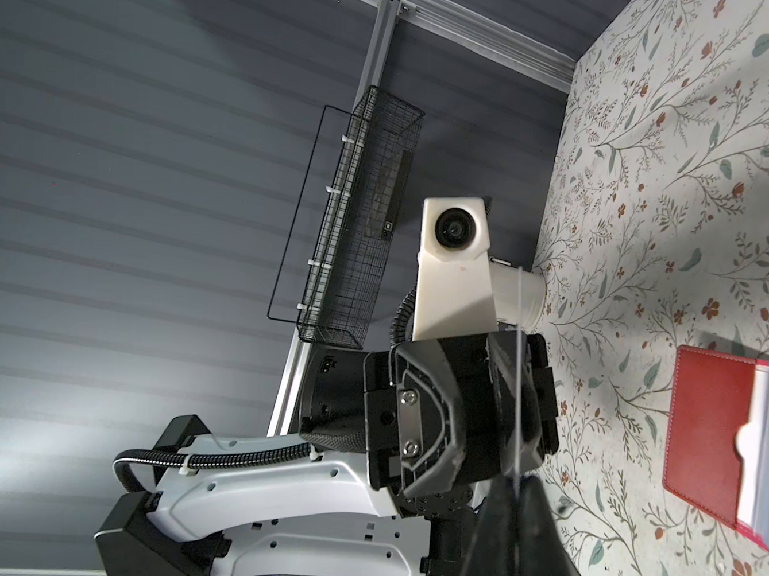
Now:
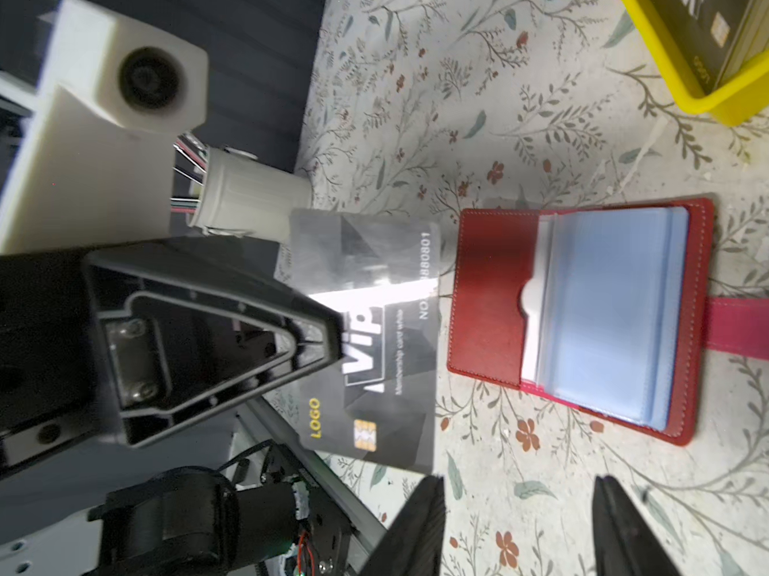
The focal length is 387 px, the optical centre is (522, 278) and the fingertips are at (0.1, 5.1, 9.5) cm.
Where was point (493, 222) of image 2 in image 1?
[708, 361]
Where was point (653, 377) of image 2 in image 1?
out of view
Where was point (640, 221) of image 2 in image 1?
out of view
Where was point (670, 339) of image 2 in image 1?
out of view
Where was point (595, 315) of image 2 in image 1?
out of view
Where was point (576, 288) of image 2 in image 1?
out of view
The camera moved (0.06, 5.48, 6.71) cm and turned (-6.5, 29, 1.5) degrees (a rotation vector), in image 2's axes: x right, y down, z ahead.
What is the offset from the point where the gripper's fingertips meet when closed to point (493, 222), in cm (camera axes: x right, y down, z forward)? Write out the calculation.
Match in image 1: (708, 361)
Lens distortion: small, but non-square pixels can throw off triangulation
Depth by eye: about 24.8 cm
Right of the camera: about -1.9 cm
Down from the camera: about -3.3 cm
From the fingertips = (right, down, depth) - fingertips = (-1.9, -3.3, 24.8) - (0.1, 5.1, 9.5) = (-2.0, -8.4, 15.3) cm
Would the fingertips close on that exact spot? no
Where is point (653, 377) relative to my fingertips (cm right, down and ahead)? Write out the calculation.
Match in image 1: out of view, so can't triangulate
Depth by eye: about 17.6 cm
Right of the camera: about 6.0 cm
Down from the camera: about 4.2 cm
From the fingertips = (right, down, depth) - fingertips = (6.0, 4.2, 17.6) - (0.1, 5.1, 9.5) = (5.9, -0.9, 8.1) cm
Would the fingertips close on that exact spot? no
